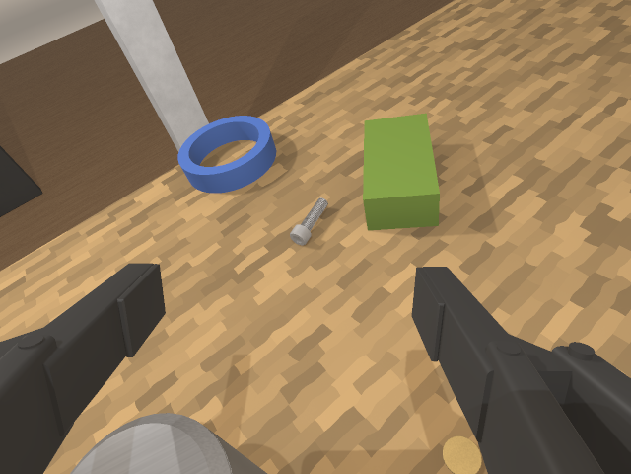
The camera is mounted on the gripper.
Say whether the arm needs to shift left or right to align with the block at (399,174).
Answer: Right.
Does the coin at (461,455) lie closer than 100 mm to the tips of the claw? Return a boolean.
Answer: False
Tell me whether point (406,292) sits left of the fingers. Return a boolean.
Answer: False
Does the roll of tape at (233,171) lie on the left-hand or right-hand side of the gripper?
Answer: Left.
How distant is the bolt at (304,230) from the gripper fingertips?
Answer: Approximately 18.7 cm.
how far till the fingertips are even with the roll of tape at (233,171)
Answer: Approximately 25.7 cm.
